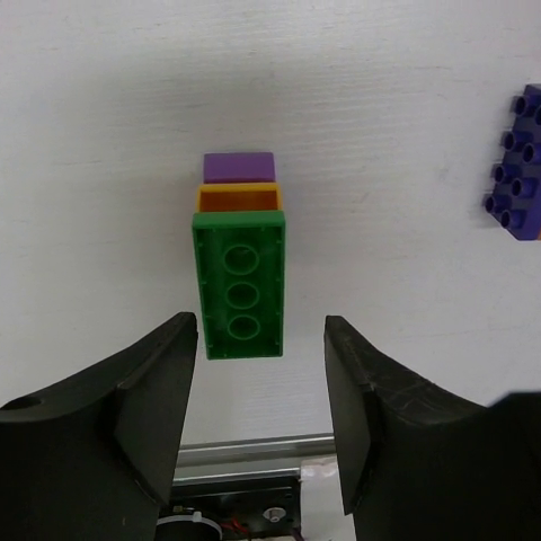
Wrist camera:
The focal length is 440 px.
- will need to grip the green brick at <239, 245>, how wide is it
Give it in cm. Tell me briefly.
- 3.1 centimeters
- Find the real distance, not the image one, between the green brick at <239, 245> and the purple brick at <236, 166>. Give it in cm. Tell me briefly.
- About 5.5 centimeters.
- Hey, which is nearer the camera, the green brick at <239, 245> or the purple brick at <236, 166>? Tell me briefly.
- The green brick, it seems.
